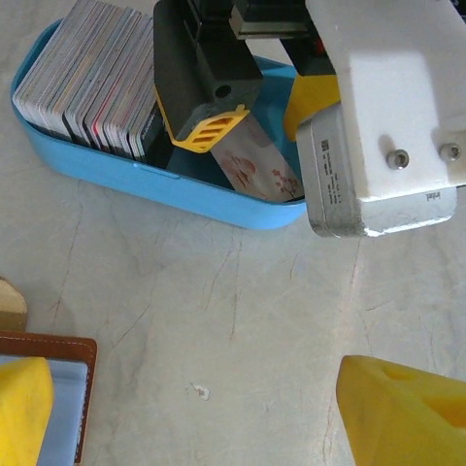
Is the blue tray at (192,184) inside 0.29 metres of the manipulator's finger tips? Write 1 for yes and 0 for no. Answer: 1
